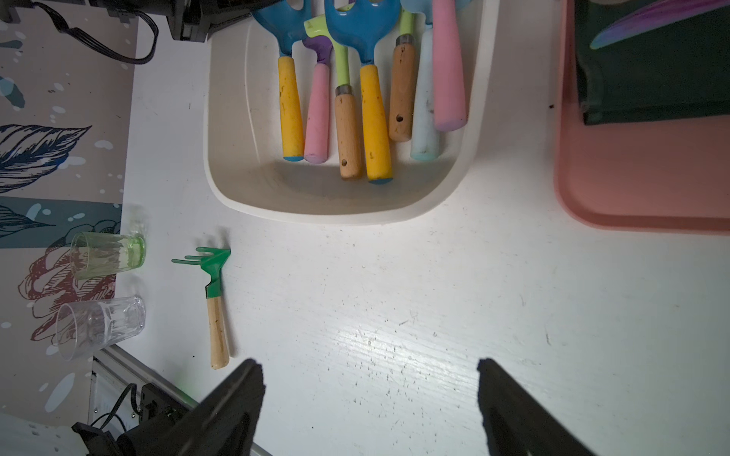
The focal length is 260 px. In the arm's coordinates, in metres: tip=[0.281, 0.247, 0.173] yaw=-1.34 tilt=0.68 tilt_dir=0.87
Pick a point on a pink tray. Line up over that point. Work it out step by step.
Pink tray: pixel (642, 176)
Spot straight below the gripper: (442, 294)
Offset right in the picture ≈ 0.141 m
Offset up in the picture ≈ 0.091 m
Picture right, in the arm's axes = (cos(yaw), sin(yaw)) = (cos(-1.34), sin(-1.34)) = (0.229, -0.973)
Picture up, in the arm's axes = (-sin(yaw), cos(yaw)) = (0.973, 0.229)
Move = offset right × picture right + offset up × picture up = 0.141 × (0.229, -0.973) + 0.091 × (0.973, 0.229) = (0.121, -0.116) m
Target = tip + move = (0.281, 0.247) + (0.121, -0.116) = (0.402, 0.131) m
Length of the move = √(0.121² + (-0.116)²) = 0.168 m
Already lined up (within 0.02 m)? 0.168 ≥ 0.02, so no
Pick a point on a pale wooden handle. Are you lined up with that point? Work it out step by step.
Pale wooden handle: pixel (346, 110)
Spot straight below the gripper: (442, 294)
Offset right in the picture ≈ -0.087 m
Offset up in the picture ≈ 0.169 m
Picture right, in the arm's axes = (cos(yaw), sin(yaw)) = (cos(-1.34), sin(-1.34)) = (0.229, -0.973)
Picture up, in the arm's axes = (-sin(yaw), cos(yaw)) = (0.973, 0.229)
Move = offset right × picture right + offset up × picture up = -0.087 × (0.229, -0.973) + 0.169 × (0.973, 0.229) = (0.145, 0.123) m
Target = tip + move = (0.281, 0.247) + (0.145, 0.123) = (0.426, 0.370) m
Length of the move = √(0.145² + 0.123²) = 0.190 m
Lined up (within 0.02 m)? 0.190 ≥ 0.02, so no
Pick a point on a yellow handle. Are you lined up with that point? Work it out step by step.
Yellow handle: pixel (290, 111)
Spot straight below the gripper: (442, 294)
Offset right in the picture ≈ -0.164 m
Offset up in the picture ≈ 0.185 m
Picture right, in the arm's axes = (cos(yaw), sin(yaw)) = (cos(-1.34), sin(-1.34)) = (0.229, -0.973)
Picture up, in the arm's axes = (-sin(yaw), cos(yaw)) = (0.973, 0.229)
Move = offset right × picture right + offset up × picture up = -0.164 × (0.229, -0.973) + 0.185 × (0.973, 0.229) = (0.142, 0.202) m
Target = tip + move = (0.281, 0.247) + (0.142, 0.202) = (0.423, 0.449) m
Length of the move = √(0.142² + 0.202²) = 0.247 m
Lined up (within 0.02 m)? 0.247 ≥ 0.02, so no
